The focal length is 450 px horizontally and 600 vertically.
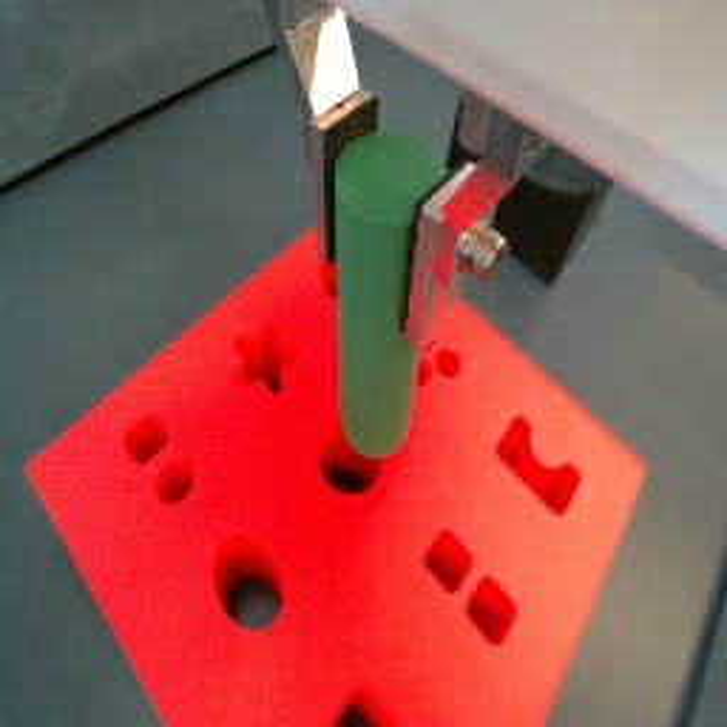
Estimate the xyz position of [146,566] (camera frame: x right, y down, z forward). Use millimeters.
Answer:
(-93, 67, 197)

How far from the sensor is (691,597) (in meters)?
0.262

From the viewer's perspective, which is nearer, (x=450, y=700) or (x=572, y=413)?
(x=450, y=700)

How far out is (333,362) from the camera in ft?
0.842

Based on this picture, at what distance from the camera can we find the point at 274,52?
1.657ft

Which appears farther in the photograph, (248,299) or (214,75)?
(214,75)

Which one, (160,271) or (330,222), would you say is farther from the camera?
(160,271)

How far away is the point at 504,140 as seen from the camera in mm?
97

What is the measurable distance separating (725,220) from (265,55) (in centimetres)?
52.8

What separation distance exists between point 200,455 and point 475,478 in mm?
141

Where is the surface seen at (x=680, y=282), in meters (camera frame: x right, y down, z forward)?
(0.289, -0.056, 0.391)

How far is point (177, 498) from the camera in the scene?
0.233m

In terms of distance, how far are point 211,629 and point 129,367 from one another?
0.550 ft

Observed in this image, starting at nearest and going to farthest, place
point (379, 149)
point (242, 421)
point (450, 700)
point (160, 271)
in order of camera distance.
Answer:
point (379, 149) → point (450, 700) → point (242, 421) → point (160, 271)

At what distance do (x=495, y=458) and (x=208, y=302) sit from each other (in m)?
0.220

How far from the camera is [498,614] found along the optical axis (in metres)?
0.211

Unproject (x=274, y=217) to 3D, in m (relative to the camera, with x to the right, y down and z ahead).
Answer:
(-0.069, -0.096, 0.380)

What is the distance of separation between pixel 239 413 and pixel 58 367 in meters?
0.151

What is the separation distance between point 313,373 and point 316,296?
0.145ft

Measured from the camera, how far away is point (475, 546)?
21.4 cm

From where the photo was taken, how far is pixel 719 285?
0.395m

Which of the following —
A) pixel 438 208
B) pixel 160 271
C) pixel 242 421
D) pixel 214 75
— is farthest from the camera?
pixel 214 75

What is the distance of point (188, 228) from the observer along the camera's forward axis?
1.198ft
